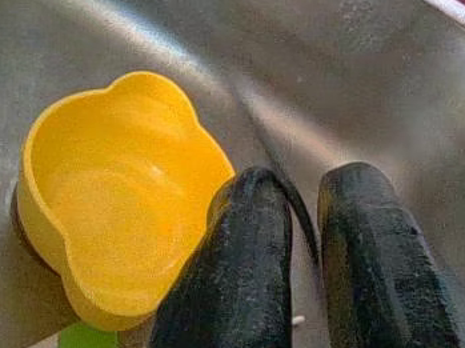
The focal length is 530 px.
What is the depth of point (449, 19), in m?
0.312
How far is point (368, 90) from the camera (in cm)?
35.3
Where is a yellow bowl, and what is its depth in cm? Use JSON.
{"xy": [116, 190], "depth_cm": 28.2}
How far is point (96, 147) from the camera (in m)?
0.277
